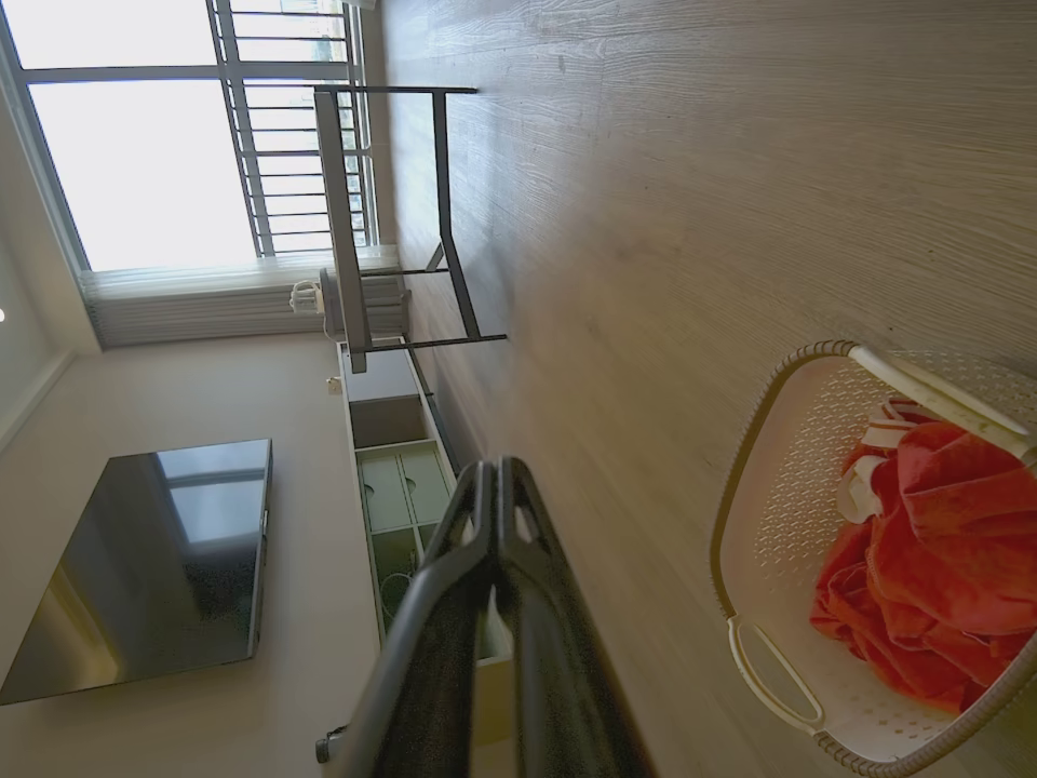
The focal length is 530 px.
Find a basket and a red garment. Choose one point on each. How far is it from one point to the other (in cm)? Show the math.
Basket: at (860, 711), depth ≈ 41.6 cm
Red garment: at (941, 576), depth ≈ 37.0 cm
Gap in the image plane ≈ 12.8 cm
Depth gap = 41.6 − 37.0 = 4.6 cm
Distance = √(gap in the image plane² + depth gap²) = √(12.8² + 4.6²) = 13.6 cm
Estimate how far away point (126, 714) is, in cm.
150.7
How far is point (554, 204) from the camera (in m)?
1.17
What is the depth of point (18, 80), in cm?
279.7
